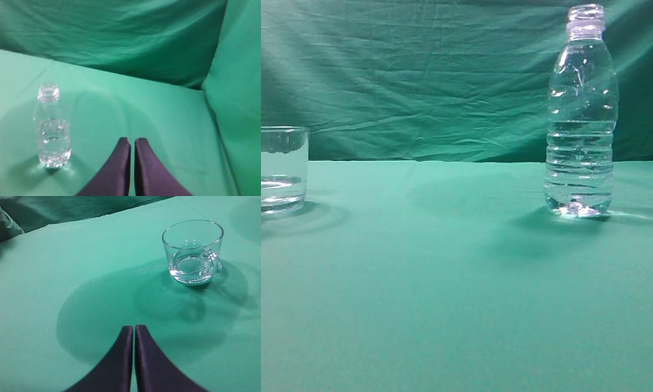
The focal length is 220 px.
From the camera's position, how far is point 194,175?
46.9 cm

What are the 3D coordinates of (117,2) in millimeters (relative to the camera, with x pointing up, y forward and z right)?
(300, 683, -41)

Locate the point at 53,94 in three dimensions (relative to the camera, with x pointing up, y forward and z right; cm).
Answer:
(0.7, 36.0, -12.4)

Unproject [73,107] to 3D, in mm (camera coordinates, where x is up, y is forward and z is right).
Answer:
(-24, 600, -154)

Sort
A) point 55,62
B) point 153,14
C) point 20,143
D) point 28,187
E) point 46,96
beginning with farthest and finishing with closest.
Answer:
point 55,62, point 153,14, point 20,143, point 28,187, point 46,96

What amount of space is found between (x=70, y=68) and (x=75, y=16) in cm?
17.4

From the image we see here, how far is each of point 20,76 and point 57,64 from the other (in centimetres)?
13.5

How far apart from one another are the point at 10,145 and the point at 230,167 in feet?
1.548

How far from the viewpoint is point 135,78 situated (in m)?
0.763

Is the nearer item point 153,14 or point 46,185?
point 46,185

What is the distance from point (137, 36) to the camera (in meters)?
0.730

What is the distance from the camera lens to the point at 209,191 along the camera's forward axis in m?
0.442

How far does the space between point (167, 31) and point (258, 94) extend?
14.56 inches

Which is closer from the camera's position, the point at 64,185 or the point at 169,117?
the point at 64,185

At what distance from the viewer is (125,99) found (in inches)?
25.81

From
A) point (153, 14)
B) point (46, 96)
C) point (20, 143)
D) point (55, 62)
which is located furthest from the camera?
point (55, 62)

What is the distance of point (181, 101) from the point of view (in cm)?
67.9

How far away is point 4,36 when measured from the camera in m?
0.798

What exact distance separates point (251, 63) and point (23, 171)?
1.647 feet

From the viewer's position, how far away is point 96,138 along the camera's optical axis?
518 millimetres

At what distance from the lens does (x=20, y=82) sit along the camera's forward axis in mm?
660

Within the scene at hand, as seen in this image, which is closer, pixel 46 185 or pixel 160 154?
pixel 46 185

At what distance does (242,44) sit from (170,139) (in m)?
0.281
